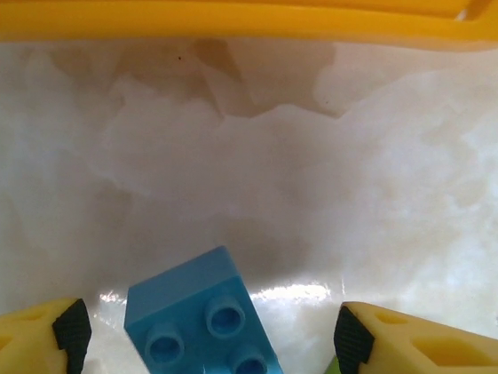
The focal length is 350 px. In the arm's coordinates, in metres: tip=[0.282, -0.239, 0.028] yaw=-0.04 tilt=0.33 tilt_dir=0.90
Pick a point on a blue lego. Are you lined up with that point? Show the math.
Blue lego: at (193, 326)
Where the gripper would land: (211, 317)
Gap right in the picture ≈ -0.006 m
Gap up in the picture ≈ 0.003 m
Picture right, in the arm's axes = (cos(yaw), sin(yaw)) = (cos(-0.04), sin(-0.04)) = (0.999, -0.040)
Picture up, in the arm's axes = (-sin(yaw), cos(yaw)) = (0.040, 0.999)
Move = gap right × picture right + gap up × picture up = -0.006 × (0.999, -0.040) + 0.003 × (0.040, 0.999) = (-0.006, 0.003) m
Target = tip + move = (0.282, -0.239) + (-0.006, 0.003) = (0.276, -0.236) m
Distance to move = √((-0.006)² + 0.003²) = 0.007 m
Lined up (within 0.02 m)? 0.007 < 0.02, so yes
